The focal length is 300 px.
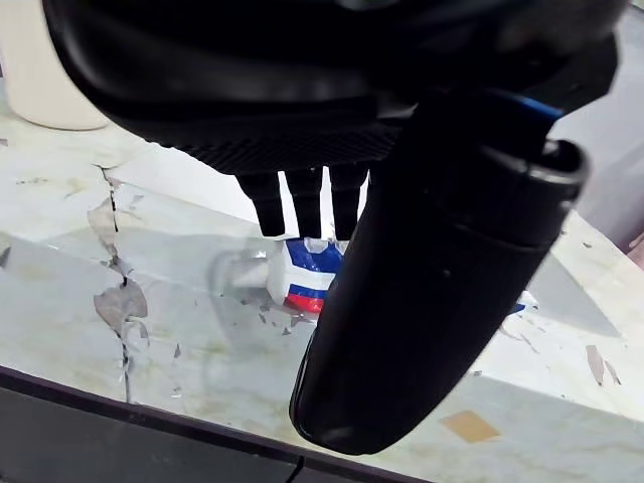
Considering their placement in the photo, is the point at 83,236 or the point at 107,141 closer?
the point at 83,236

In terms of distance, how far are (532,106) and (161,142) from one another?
0.216ft

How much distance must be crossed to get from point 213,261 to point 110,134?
0.177 metres

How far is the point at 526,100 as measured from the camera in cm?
4.2

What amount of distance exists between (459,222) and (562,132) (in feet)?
2.232

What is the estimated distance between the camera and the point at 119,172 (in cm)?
22.6

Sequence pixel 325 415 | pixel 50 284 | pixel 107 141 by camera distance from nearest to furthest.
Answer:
pixel 325 415
pixel 50 284
pixel 107 141

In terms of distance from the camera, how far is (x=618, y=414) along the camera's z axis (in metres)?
0.200

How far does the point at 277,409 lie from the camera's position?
19.6cm

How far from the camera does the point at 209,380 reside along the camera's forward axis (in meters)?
0.187

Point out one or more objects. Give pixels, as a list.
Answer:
- tube (306, 278)

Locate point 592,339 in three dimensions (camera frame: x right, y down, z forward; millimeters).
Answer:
(223, 74, 265)

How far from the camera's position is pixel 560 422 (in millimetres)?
193

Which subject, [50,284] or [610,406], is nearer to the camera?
[50,284]

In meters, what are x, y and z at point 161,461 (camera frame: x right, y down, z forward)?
(-0.141, 0.167, 0.246)

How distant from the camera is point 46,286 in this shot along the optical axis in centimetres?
16.0

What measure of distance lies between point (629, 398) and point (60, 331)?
378 millimetres

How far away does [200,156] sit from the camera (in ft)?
0.224
